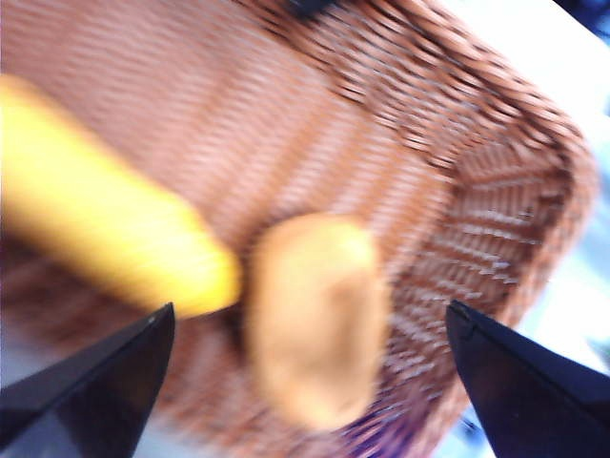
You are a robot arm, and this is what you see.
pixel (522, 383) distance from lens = 0.089 m.
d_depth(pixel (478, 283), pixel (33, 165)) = 0.054 m.
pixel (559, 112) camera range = 0.217 m.
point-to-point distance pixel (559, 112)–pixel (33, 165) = 0.242 m.
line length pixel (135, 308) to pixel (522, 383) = 0.197 m.
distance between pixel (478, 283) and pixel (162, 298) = 0.161 m.
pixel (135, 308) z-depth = 0.231 m.
